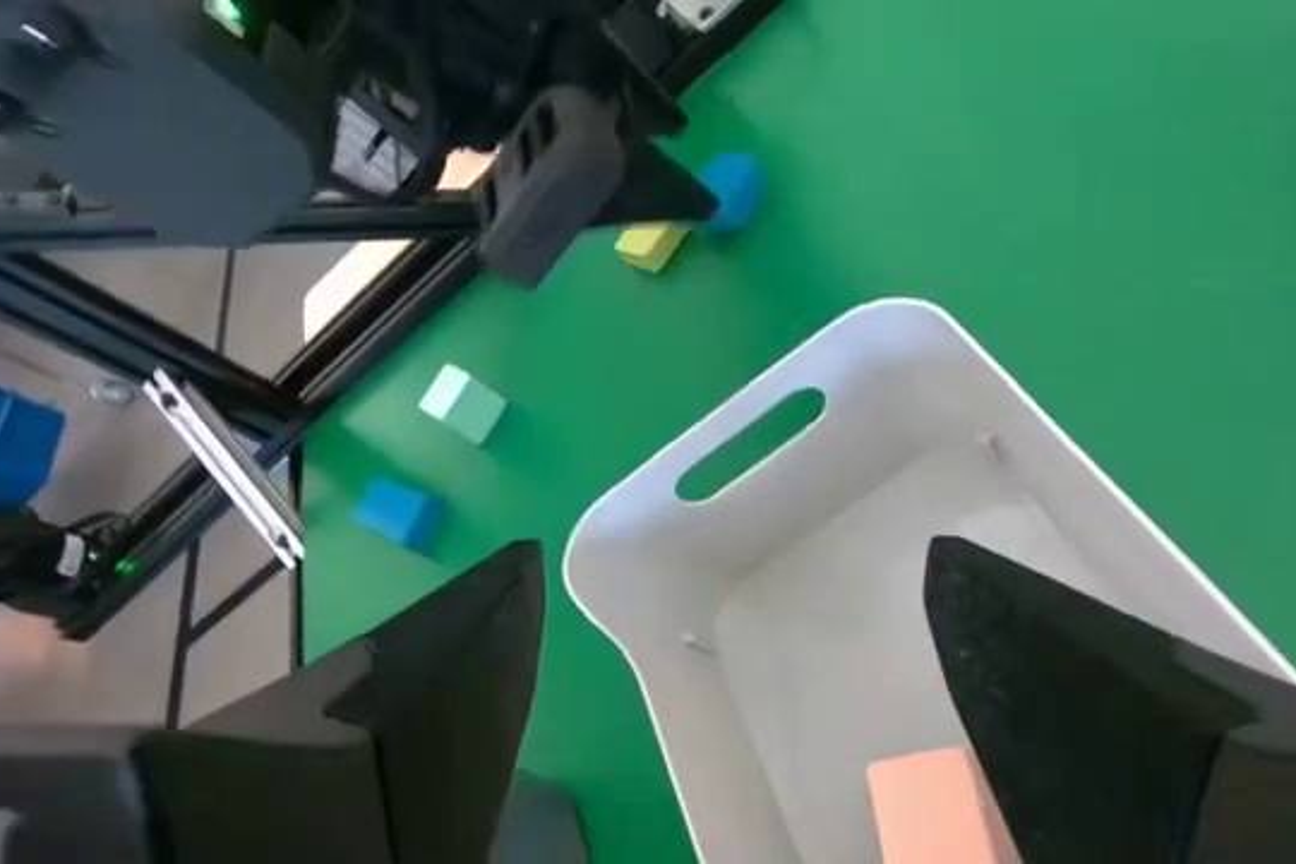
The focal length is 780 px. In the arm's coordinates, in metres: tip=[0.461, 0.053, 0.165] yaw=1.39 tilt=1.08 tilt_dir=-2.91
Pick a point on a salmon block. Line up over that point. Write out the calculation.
Salmon block: pixel (937, 805)
Going straight down, the gripper lands at: (1037, 751)
Gap right in the picture ≈ -0.019 m
Gap up in the picture ≈ -0.016 m
Picture right, in the arm's axes = (cos(yaw), sin(yaw)) = (cos(1.39), sin(1.39)) = (0.180, 0.984)
Picture up, in the arm's axes = (-sin(yaw), cos(yaw)) = (-0.984, 0.180)
Move = gap right · picture right + gap up · picture up = -0.019 · (0.180, 0.984) + (-0.016) · (-0.984, 0.180) = (0.012, -0.022) m
New position = tip + move = (0.461, 0.053) + (0.012, -0.022) = (0.473, 0.031) m
Distance to move = √(0.012² + (-0.022)²) = 0.025 m
Lined up before moving (within 0.02 m)? 0.025 ≥ 0.02, so no
